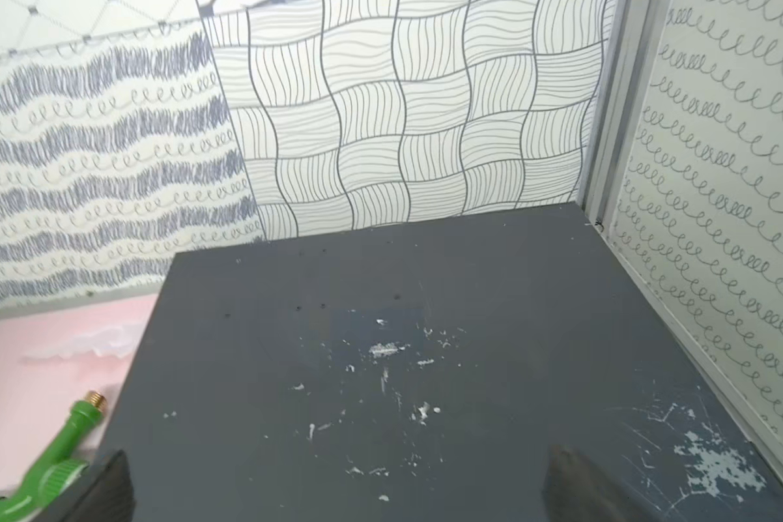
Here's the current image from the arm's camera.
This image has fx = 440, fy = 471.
Is the network switch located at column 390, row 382 left or right of the gripper, and by how much?
Answer:
right: 42mm
how much further forward from the jaw tips to the network switch
Answer:
approximately 192mm
